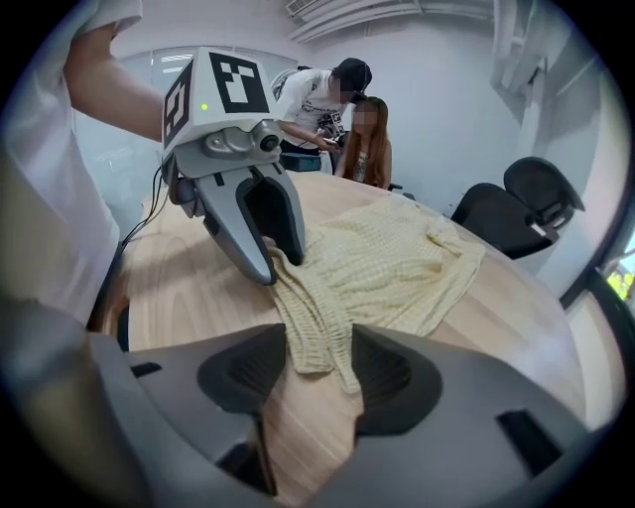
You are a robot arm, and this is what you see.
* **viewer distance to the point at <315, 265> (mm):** 152
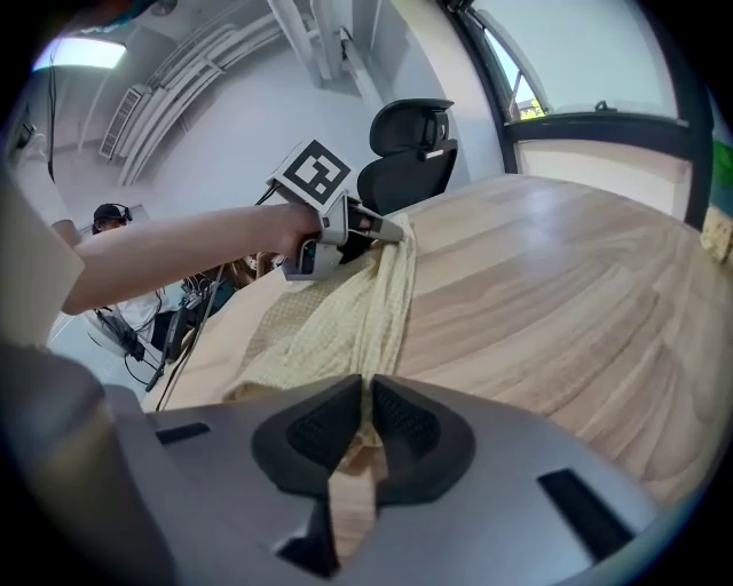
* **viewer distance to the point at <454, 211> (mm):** 317
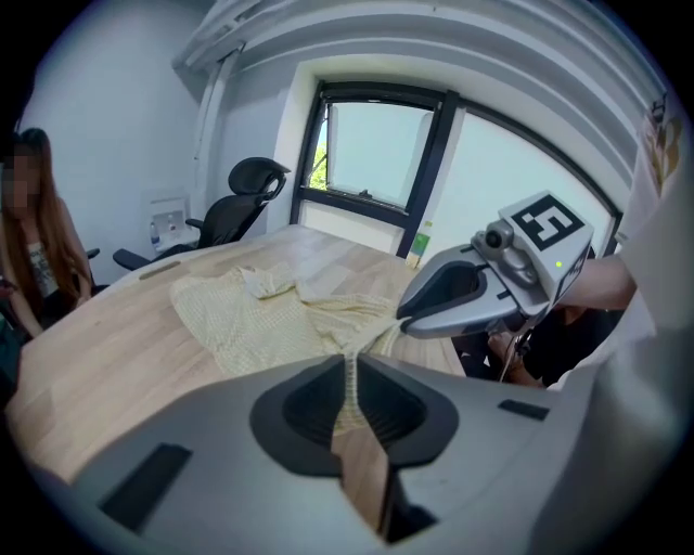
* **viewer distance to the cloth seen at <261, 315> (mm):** 251
